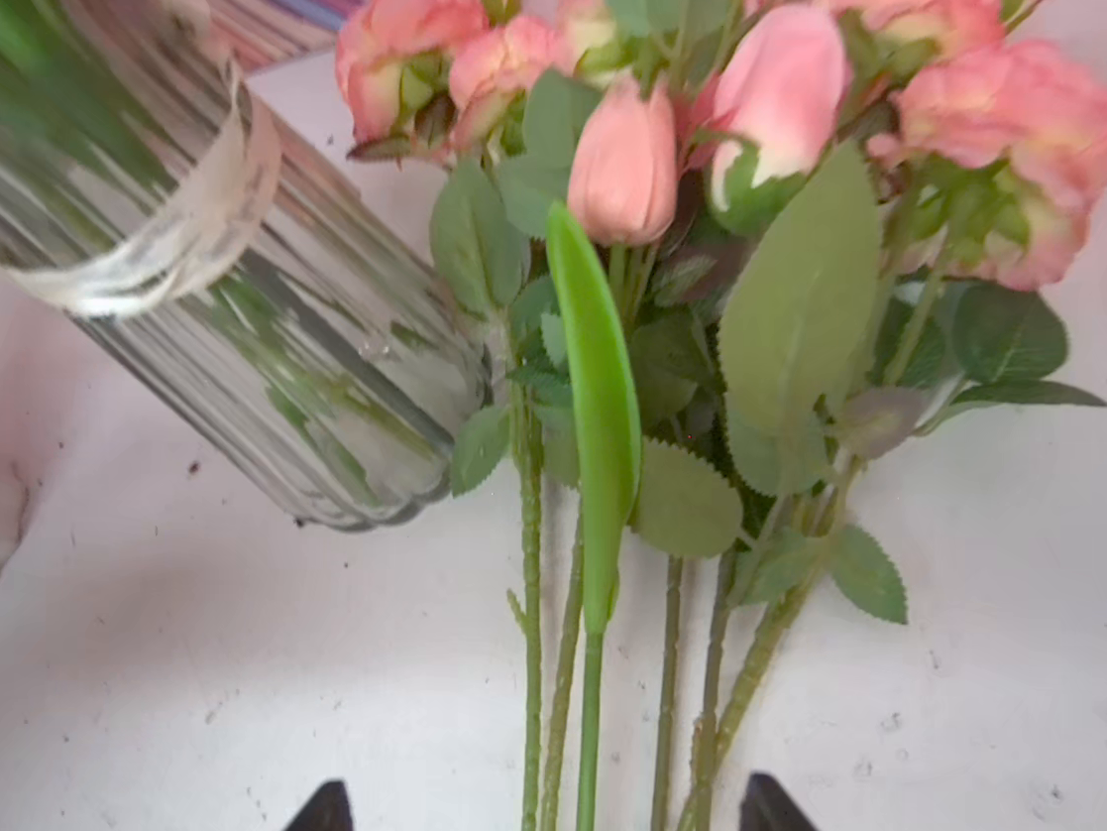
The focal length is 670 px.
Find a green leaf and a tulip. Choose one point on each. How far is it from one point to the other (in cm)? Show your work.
Green leaf: pixel (865, 572), depth ≈ 20.4 cm
Tulip: pixel (620, 196), depth ≈ 20.1 cm
Gap across the image ≈ 13.1 cm
Depth gap = 20.4 - 20.1 = 0.3 cm
Straight-line distance = √(gap across the image² + depth gap²) = √(13.1² + 0.3²) = 13.1 cm
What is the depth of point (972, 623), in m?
0.203
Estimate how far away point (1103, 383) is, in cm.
21.7
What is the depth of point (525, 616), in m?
0.236
